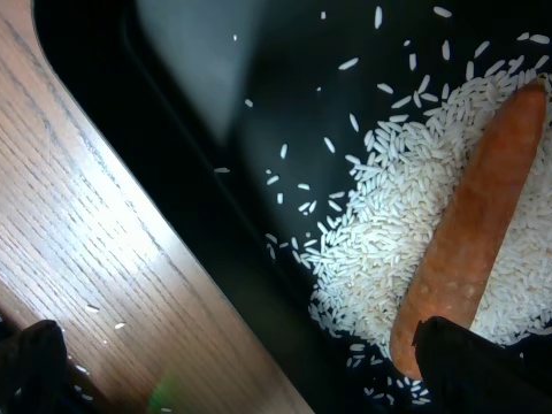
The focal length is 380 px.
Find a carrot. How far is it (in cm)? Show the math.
Location: (453, 274)
Edges: (406, 375), (543, 89)
Size in the image = √((543 - 406)² + (375 - 89)²) = 317 px
True size ≈ 12.7 cm
Distance from the camera = focal length · true size / size in the image = 380 · 12.7 / 317 = 15.2 cm
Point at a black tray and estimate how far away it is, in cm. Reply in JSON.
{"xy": [174, 120], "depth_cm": 15.1}
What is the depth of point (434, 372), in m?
0.086
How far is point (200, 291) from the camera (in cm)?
19.4
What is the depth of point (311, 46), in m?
0.135
